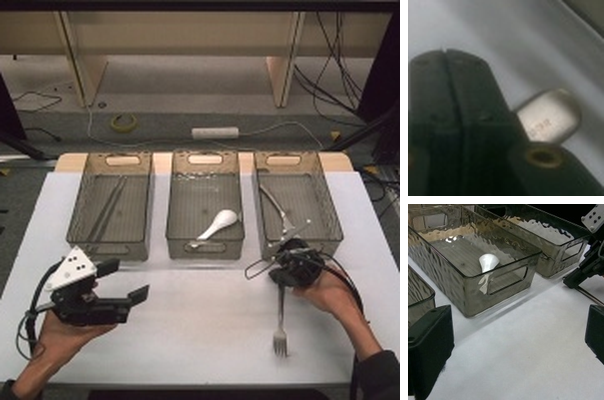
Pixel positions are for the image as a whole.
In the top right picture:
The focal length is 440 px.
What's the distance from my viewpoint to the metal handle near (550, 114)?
11.6 cm
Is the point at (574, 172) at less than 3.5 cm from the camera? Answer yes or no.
no
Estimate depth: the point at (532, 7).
12.0 cm
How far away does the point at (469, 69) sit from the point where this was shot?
9.0 cm
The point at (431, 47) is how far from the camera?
11.3 cm
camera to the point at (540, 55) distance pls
11.9 cm
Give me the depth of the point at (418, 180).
6.2 cm
